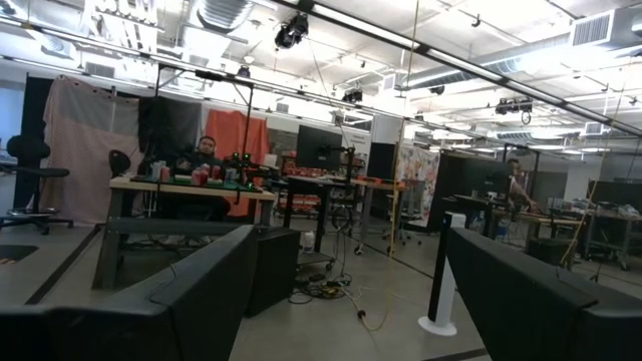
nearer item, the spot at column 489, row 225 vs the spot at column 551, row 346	spot at column 551, row 346
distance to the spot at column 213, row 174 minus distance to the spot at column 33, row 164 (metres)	-1.59
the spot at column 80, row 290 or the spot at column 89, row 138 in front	spot at column 80, row 290
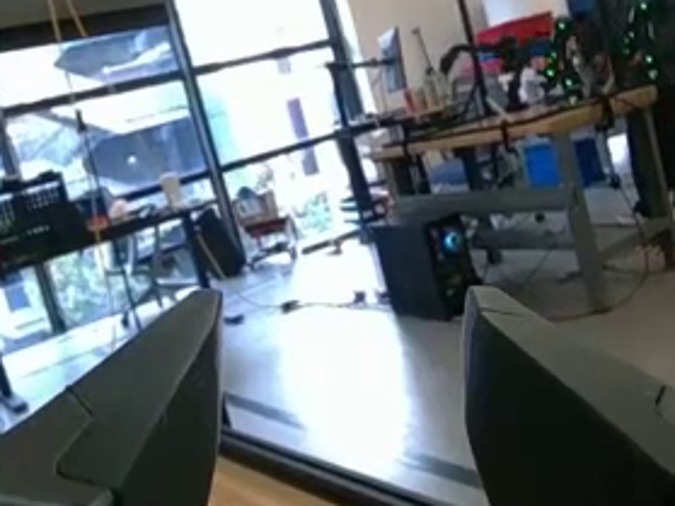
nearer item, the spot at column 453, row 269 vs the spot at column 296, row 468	spot at column 296, row 468
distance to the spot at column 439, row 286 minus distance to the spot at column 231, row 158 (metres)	-1.47
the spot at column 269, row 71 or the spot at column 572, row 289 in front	spot at column 572, row 289
